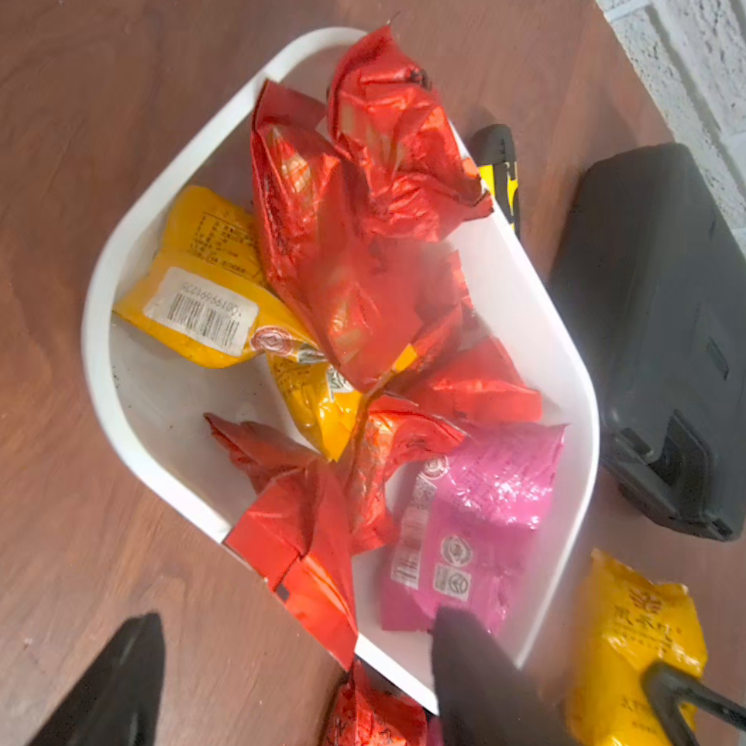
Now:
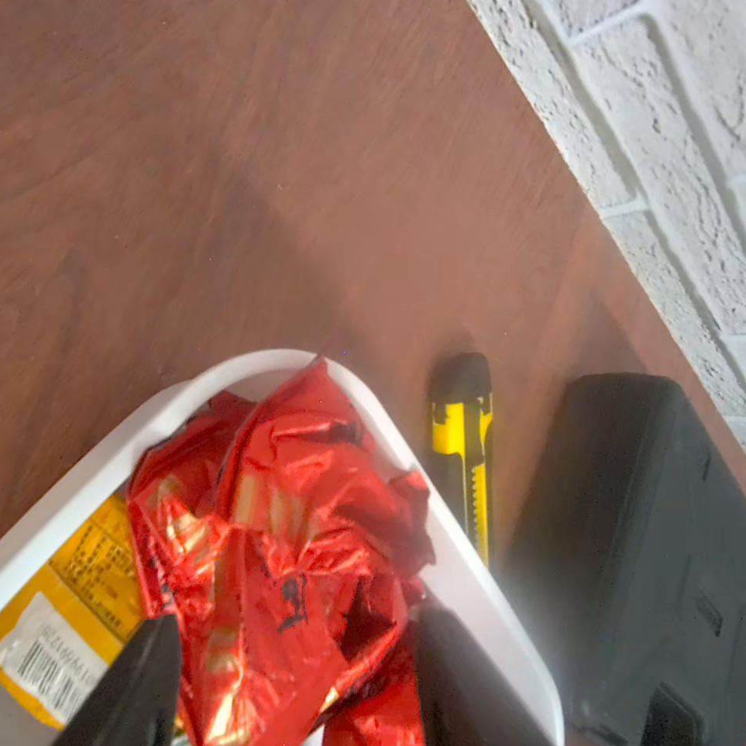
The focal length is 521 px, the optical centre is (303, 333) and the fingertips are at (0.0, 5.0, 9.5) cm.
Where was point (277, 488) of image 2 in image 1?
[369, 121]
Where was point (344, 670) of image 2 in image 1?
[420, 334]
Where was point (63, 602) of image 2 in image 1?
[194, 266]
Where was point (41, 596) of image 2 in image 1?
[174, 268]
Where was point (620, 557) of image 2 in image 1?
[639, 290]
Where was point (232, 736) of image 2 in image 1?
[348, 332]
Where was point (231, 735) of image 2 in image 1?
[347, 331]
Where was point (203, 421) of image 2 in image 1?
[297, 88]
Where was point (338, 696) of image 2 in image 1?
[416, 361]
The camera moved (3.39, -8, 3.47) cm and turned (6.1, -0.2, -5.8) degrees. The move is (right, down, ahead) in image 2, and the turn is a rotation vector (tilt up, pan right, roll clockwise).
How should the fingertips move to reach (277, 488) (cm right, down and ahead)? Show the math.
In image 1: (369, 121)
Lens distortion: small, but non-square pixels can throw off triangulation
Depth by eye ≈ 13.3 cm
Right of the camera ≈ -0.7 cm
Down from the camera ≈ 3.7 cm
From the fingertips = (right, down, depth) - fingertips = (-0.7, 3.7, 13.3) - (0.0, 5.0, 9.5) = (-0.7, -1.3, 3.8) cm
Between the fingers? no
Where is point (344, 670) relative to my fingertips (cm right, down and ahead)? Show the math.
In image 1: (420, 334)
Lens distortion: small
Without the rotation = (420, 334) rotated by (-6.1, 0.2, 5.8) degrees = (419, 402)
Shift in y = 402 - 670 = -268 px
Pixels from centre = 402 - 333 = 69 px
Depth = (focal length × move down - pixels from centre × move ahead) / shift = (521 × (-8) - 69 × 3.47) / (-268) = (-4168 - 239.43) / (-268) = -4407.43 / (-268) = 16.4 cm
Right of the camera ≈ 1.3 cm
Down from the camera ≈ 9.9 cm
From the fingertips = (right, down, depth) - fingertips = (1.3, 9.9, 16.4) - (0.0, 5.0, 9.5) = (1.3, 4.9, 6.9) cm
Between the fingers? no
